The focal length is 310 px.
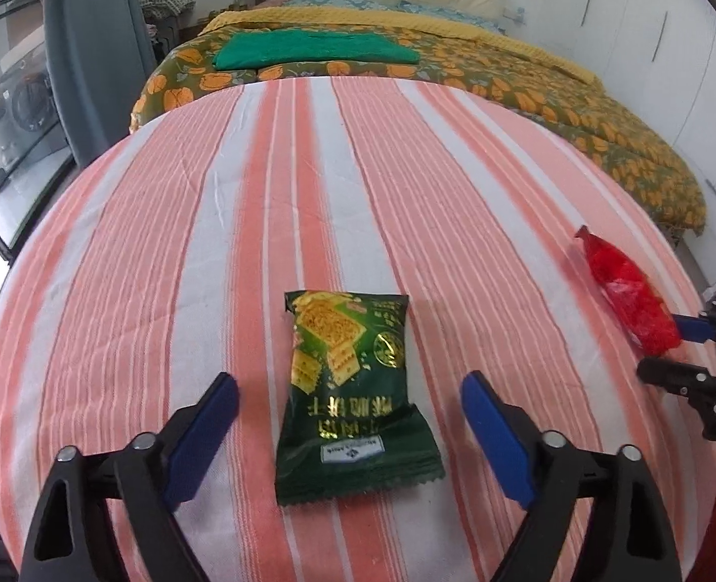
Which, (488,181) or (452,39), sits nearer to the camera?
(488,181)

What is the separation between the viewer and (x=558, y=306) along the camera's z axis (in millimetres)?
156

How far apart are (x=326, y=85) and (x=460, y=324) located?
33.0 cm

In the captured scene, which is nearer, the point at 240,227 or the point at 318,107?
the point at 240,227

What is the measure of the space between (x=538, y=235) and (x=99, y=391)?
0.278 meters

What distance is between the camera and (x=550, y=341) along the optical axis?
14.2 centimetres

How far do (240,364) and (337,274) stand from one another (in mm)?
64

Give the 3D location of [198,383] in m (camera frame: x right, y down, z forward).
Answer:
(-0.066, 0.038, 0.113)

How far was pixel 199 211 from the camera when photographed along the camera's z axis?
17.2 centimetres

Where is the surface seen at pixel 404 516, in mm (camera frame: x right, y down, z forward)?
(18, 83, 91)

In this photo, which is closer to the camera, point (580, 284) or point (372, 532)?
point (372, 532)

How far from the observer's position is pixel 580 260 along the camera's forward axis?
0.603ft

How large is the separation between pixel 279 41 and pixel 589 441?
695mm

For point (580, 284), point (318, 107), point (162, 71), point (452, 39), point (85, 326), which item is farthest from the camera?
point (452, 39)

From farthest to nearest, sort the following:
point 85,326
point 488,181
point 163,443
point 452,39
point 452,39, point 488,181, point 85,326, point 163,443

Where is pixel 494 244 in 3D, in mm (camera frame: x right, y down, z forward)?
(86, -30, 180)

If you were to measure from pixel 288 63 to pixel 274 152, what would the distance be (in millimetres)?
283

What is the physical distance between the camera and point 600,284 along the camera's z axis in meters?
0.163

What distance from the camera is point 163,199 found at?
0.580ft

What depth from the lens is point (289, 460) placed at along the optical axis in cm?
9.1

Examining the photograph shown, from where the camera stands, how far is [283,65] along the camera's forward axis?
14.33 inches

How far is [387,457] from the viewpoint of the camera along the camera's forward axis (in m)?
0.092

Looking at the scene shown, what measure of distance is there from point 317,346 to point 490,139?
0.964 ft
